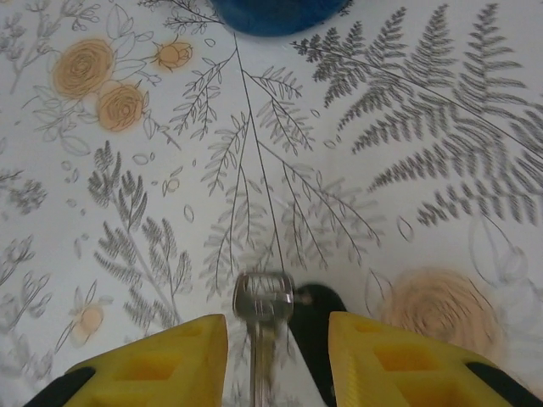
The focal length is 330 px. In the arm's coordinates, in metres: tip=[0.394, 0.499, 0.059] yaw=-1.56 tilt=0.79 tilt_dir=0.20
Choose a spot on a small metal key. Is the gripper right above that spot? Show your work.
Small metal key: pixel (263, 303)
Spot straight below the gripper: (294, 326)
Offset right in the image ≈ -0.012 m
Offset up in the image ≈ 0.009 m
Image right, in the arm's axes = (cos(yaw), sin(yaw)) = (cos(-1.56), sin(-1.56)) = (0.011, -1.000)
Image up, in the arm's axes = (-sin(yaw), cos(yaw)) = (1.000, 0.011)
Move = offset right · image right + offset up · image up = -0.012 · (0.011, -1.000) + 0.009 · (1.000, 0.011) = (0.009, 0.012) m
Target = tip + move = (0.394, 0.499) + (0.009, 0.012) = (0.403, 0.511) m
Distance to move = √(0.009² + 0.012²) = 0.015 m
Lined up (within 0.02 m)? 0.015 < 0.02, so yes
